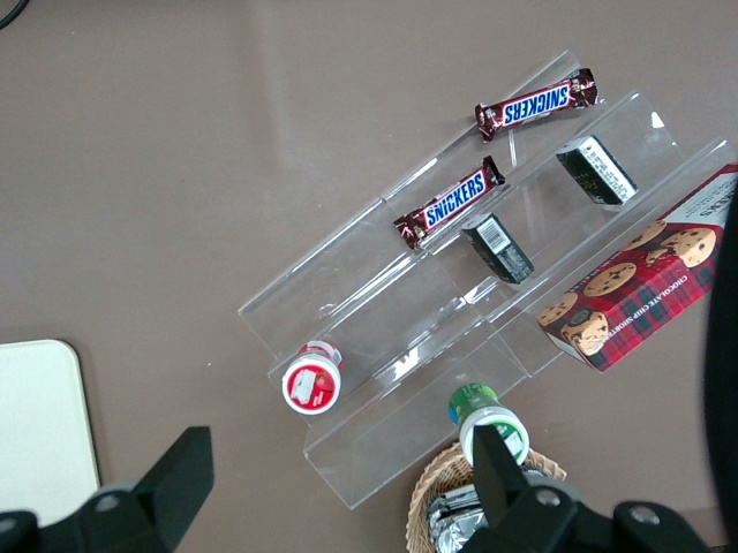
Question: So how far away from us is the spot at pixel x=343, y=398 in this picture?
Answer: 57.4 centimetres

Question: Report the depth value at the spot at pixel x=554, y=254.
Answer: 57.2 centimetres

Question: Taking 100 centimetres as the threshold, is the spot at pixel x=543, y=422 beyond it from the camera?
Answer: no

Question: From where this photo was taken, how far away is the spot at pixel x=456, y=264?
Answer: 59.0 centimetres

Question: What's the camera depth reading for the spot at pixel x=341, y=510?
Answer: 61.3 centimetres

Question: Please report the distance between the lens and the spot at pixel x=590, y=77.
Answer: 51.1 centimetres

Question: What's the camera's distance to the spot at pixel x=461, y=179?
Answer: 52.8 centimetres

